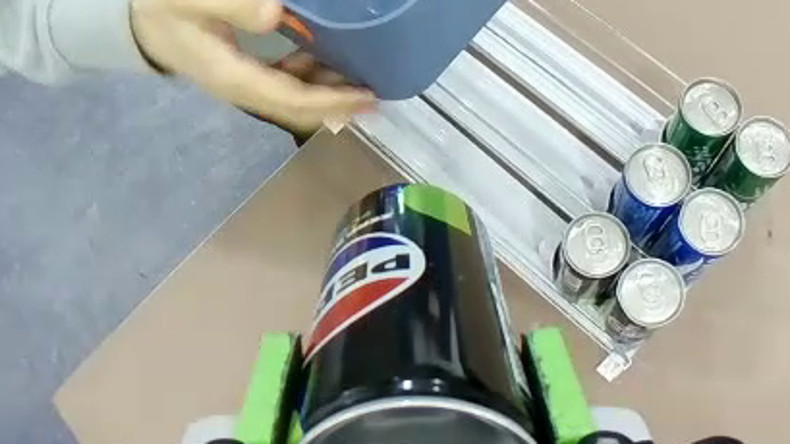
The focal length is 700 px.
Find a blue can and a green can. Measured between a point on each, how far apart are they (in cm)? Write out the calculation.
Blue can: at (655, 182), depth ≈ 50.1 cm
Green can: at (704, 124), depth ≈ 51.4 cm
Offset in the image plane ≈ 6.4 cm
Depth offset = 51.4 - 50.1 = 1.3 cm
Total distance = √(offset in the image plane² + depth offset²) = √(6.4² + 1.3²) = 6.5 cm
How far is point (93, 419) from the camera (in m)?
0.624
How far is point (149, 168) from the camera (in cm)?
172.9
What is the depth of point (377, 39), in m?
0.384
